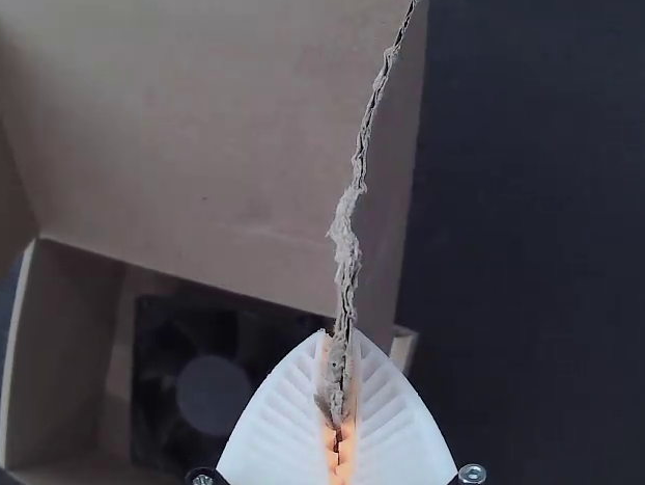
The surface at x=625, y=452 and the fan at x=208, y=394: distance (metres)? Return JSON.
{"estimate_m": 0.220}

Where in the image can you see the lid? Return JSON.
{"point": [201, 131]}

